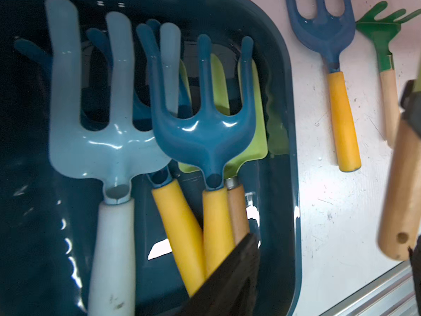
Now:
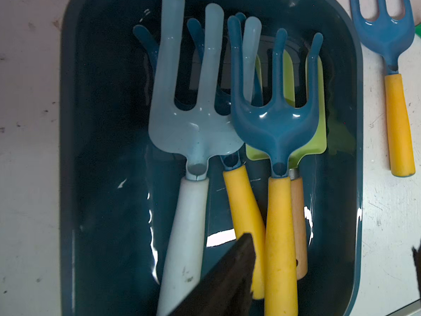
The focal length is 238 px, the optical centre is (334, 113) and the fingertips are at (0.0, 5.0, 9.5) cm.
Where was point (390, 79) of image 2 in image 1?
[332, 77]
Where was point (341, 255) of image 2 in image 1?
[285, 255]
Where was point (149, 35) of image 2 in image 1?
[38, 49]
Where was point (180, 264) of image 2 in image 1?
[105, 293]
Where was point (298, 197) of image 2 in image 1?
[239, 205]
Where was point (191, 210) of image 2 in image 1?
[114, 235]
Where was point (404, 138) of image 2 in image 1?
[348, 135]
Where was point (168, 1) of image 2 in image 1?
[55, 12]
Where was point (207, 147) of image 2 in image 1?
[128, 166]
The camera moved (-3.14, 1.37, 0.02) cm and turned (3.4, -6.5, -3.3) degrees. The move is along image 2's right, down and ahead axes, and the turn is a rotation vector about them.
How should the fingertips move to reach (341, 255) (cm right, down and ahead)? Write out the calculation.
Match in image 1: (285, 255)
Lens distortion: small
With the camera's turn undone = (285, 255) rotated by (-3.4, 6.5, 3.3) degrees = (303, 270)
Disparity in x = 303 - 341 = -38 px
Pixels from centre = 303 - 334 = -31 px
Depth = (focal length * move right - pixels from centre * move ahead) / disparity = (238 * (-3.14) - (-31) * 0.02) / (-38) = (-747.32 - (-0.62)) / (-38) = -746.7 / (-38) = 19.7 cm
Right of the camera ≈ 0.6 cm
Down from the camera ≈ 11.1 cm
Offset = (right, down, depth) - fingertips = (0.6, 11.1, 19.7) - (0.0, 5.0, 9.5) = (0.6, 6.1, 10.2) cm
Would closing now pinch that exact spot? no
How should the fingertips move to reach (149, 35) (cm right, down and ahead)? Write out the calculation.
Match in image 1: (38, 49)
Lens distortion: small
With the camera's turn undone = (38, 49) rotated by (-3.4, 6.5, 3.3) degrees = (105, 57)
Disparity in x = 105 - 149 = -44 px
Pixels from centre = 105 - 334 = -229 px
Depth = (focal length * move right - pixels from centre * move ahead) / disparity = (238 * (-3.14) - (-229) * 0.02) / (-44) = (-747.32 - (-4.58)) / (-44) = -742.74 / (-44) = 16.9 cm
Right of the camera ≈ -13.2 cm
Down from the camera ≈ -5.2 cm
Offset = (right, down, depth) - fingertips = (-13.2, -5.2, 16.9) - (0.0, 5.0, 9.5) = (-13.2, -10.2, 7.4) cm
Would closing now pinch that exact spot? no
